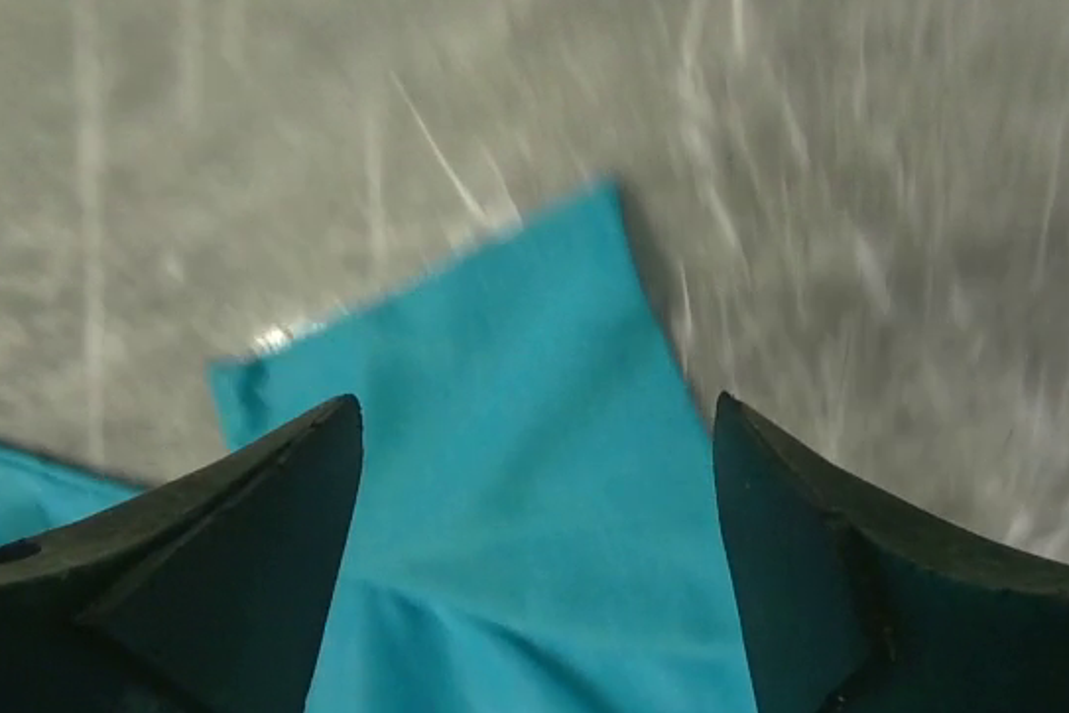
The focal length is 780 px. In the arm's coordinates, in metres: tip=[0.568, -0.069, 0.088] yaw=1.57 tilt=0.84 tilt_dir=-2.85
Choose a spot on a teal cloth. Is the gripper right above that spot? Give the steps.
Teal cloth: pixel (534, 639)
Spot straight below the gripper: (619, 365)
Error right in the picture ≈ -0.026 m
Error up in the picture ≈ -0.084 m
Picture right, in the arm's axes = (cos(yaw), sin(yaw)) = (cos(1.57), sin(1.57)) = (0.001, 1.000)
Picture up, in the arm's axes = (-sin(yaw), cos(yaw)) = (-1.000, 0.001)
Move = error right × picture right + error up × picture up = -0.026 × (0.001, 1.000) + (-0.084) × (-1.000, 0.001) = (0.084, -0.026) m
Goal = tip + move = (0.568, -0.069) + (0.084, -0.026) = (0.652, -0.095) m
Distance to move = √(0.084² + (-0.026)²) = 0.088 m
Lined up (within 0.02 m)? 0.088 ≥ 0.02, so no
